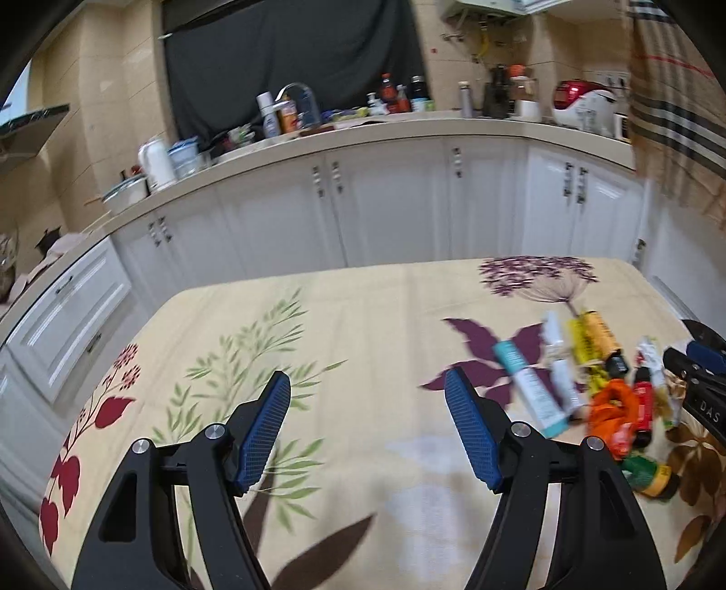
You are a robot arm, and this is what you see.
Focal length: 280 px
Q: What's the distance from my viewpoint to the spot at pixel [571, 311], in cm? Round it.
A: 24 centimetres
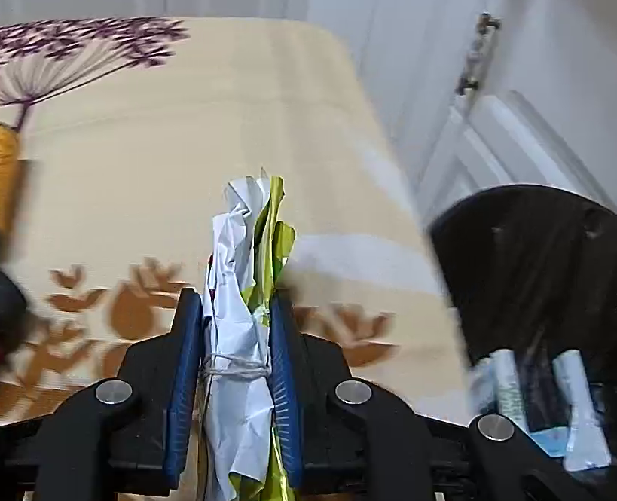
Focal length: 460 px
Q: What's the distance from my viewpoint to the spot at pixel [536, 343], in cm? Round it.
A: 37 centimetres
